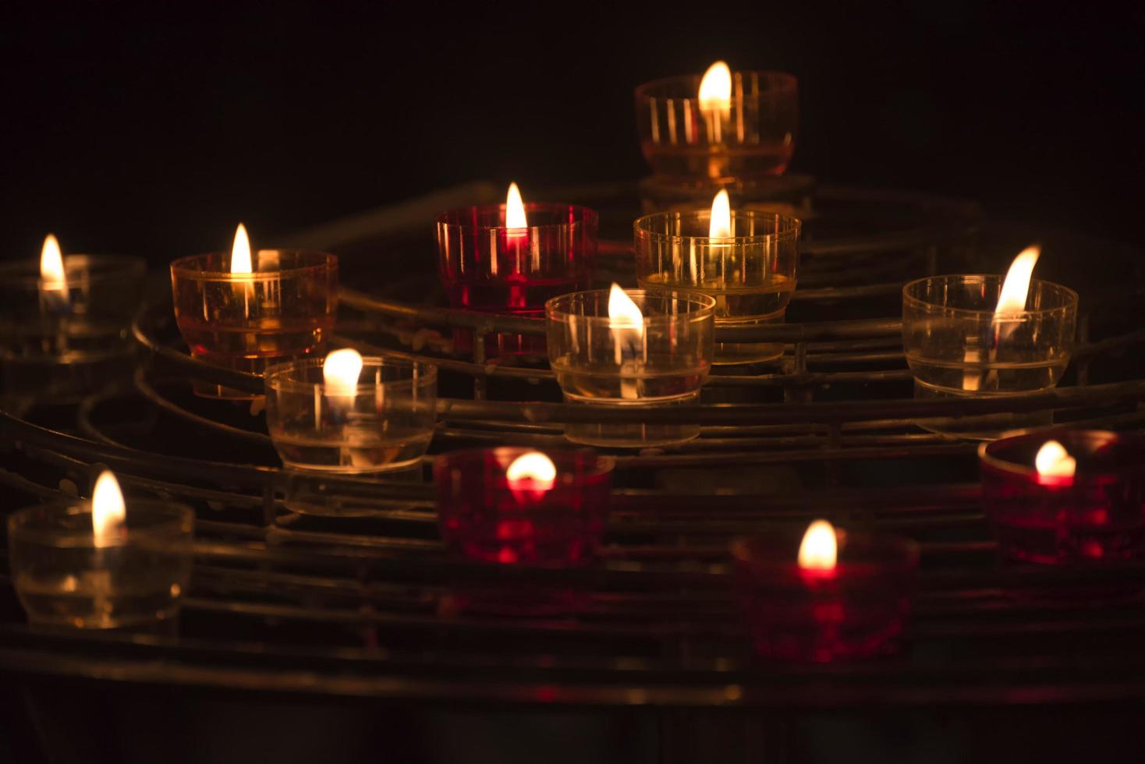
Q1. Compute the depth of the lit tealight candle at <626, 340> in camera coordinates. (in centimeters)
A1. 87.3 centimeters.

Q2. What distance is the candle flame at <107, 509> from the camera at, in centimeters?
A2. 80.2 centimeters.

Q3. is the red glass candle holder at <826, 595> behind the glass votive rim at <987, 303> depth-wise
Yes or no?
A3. No.

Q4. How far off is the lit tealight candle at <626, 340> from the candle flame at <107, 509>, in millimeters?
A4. 178 millimeters.

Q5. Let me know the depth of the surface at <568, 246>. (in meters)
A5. 0.972 meters.

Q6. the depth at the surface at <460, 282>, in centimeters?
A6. 98.0 centimeters.

